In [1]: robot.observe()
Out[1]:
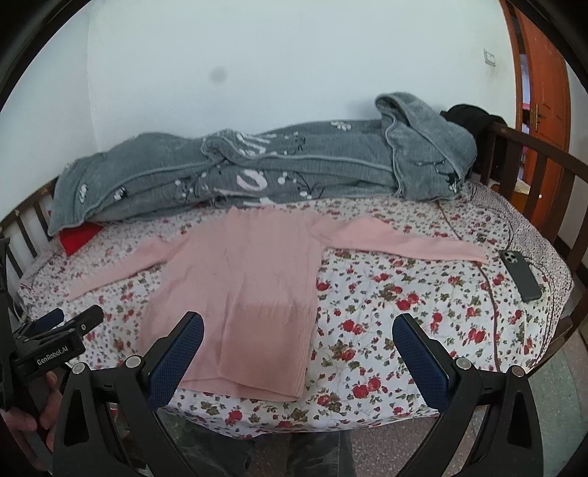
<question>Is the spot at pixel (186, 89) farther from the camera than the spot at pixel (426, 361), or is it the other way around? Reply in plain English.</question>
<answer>Looks like the spot at pixel (186, 89).</answer>
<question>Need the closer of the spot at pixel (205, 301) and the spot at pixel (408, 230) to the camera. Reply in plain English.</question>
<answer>Pretty sure it's the spot at pixel (205, 301).</answer>
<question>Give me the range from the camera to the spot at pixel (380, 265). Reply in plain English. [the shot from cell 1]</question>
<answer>I'd estimate 15.9 inches.</answer>
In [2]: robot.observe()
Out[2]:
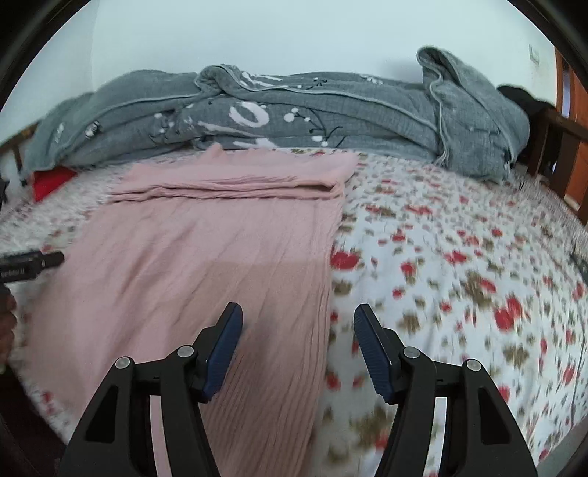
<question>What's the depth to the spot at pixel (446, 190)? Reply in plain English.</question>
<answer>Roughly 12.6 inches from the viewpoint.</answer>
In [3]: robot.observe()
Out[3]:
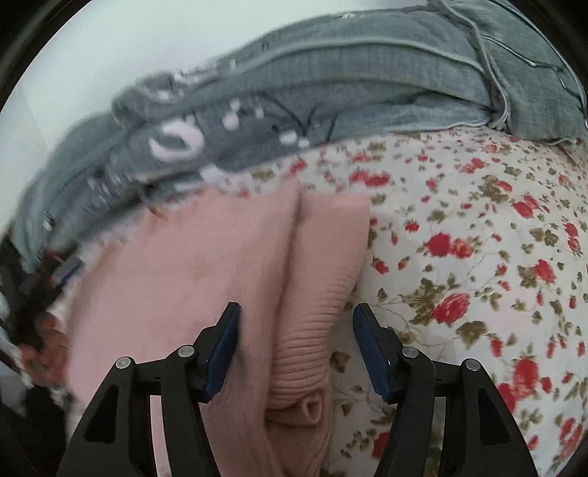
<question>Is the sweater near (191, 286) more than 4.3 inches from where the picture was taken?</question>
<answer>Yes.</answer>
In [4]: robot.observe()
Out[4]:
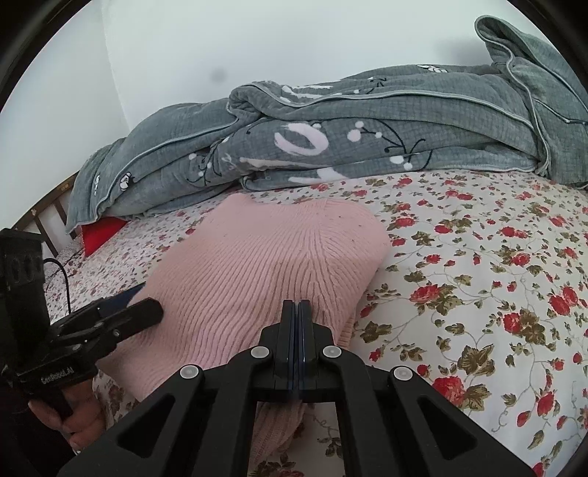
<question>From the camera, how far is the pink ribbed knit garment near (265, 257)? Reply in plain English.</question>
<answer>Close to 6.7 inches.</answer>
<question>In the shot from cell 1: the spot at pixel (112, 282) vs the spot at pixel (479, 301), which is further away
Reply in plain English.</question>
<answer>That's the spot at pixel (112, 282).</answer>
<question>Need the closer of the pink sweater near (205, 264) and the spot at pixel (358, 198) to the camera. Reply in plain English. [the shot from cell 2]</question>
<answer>the pink sweater near (205, 264)</answer>
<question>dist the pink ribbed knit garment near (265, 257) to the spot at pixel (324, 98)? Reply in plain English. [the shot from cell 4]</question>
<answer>About 13.2 inches apart.</answer>
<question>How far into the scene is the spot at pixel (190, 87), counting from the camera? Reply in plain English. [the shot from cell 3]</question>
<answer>9.8 inches or so.</answer>
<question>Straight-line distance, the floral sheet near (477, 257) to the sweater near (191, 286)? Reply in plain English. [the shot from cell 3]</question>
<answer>Just about 8.0 inches.</answer>
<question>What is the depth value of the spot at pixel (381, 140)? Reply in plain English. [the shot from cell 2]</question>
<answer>17.6 inches or so.</answer>
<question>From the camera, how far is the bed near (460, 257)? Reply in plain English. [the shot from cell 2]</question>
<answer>The camera is 6.5 inches from the bed near (460, 257).</answer>
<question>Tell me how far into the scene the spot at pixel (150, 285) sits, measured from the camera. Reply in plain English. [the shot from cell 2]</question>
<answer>I'd estimate 5.7 inches.</answer>
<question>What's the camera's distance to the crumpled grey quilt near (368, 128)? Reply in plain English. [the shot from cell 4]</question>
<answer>It's about 12.4 inches away.</answer>
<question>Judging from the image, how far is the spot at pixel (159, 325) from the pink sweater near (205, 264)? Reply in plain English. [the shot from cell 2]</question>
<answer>I'd say 2.4 inches.</answer>
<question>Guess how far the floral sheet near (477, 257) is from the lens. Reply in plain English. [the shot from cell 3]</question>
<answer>The floral sheet near (477, 257) sits about 4.3 inches away.</answer>
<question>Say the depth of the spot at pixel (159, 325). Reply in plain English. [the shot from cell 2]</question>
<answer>The depth is 4.7 inches.</answer>
